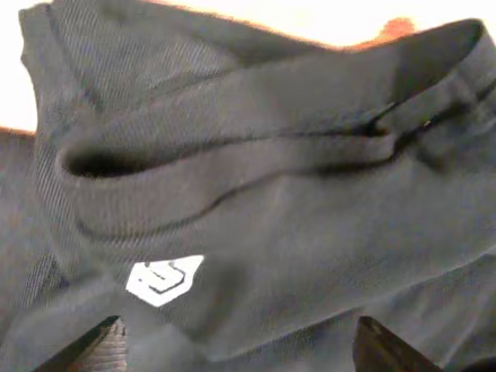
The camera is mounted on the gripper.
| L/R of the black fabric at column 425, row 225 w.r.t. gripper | right |
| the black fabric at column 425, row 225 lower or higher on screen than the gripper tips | higher |
